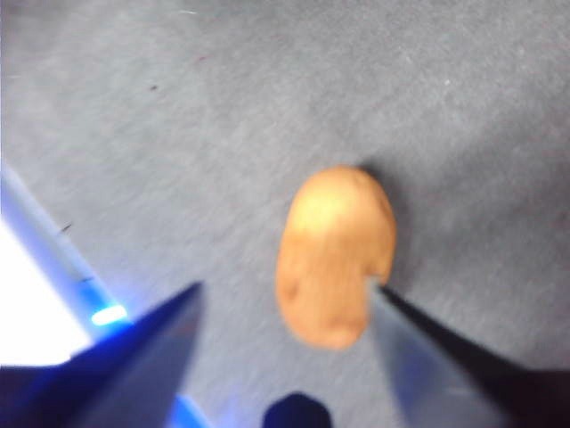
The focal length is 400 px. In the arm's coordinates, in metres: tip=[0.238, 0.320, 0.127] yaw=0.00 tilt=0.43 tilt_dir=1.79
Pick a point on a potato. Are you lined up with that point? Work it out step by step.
Potato: pixel (337, 254)
Going straight down, the gripper lands at: (303, 271)
Offset right in the image ≈ 0.016 m
Offset up in the image ≈ 0.009 m
Image right, in the arm's axes = (cos(yaw), sin(yaw)) = (cos(0.00), sin(0.00)) = (1.000, 0.000)
Image up, in the arm's axes = (-sin(yaw), cos(yaw)) = (0.000, 1.000)
Move = offset right × image right + offset up × image up = 0.016 × (1.000, 0.000) + 0.009 × (0.000, 1.000) = (0.016, 0.009) m
Goal = tip + move = (0.238, 0.320) + (0.016, 0.009) = (0.254, 0.329) m
Length of the move = √(0.016² + 0.009²) = 0.018 m
Lined up (within 0.02 m)? 0.018 < 0.02, so yes
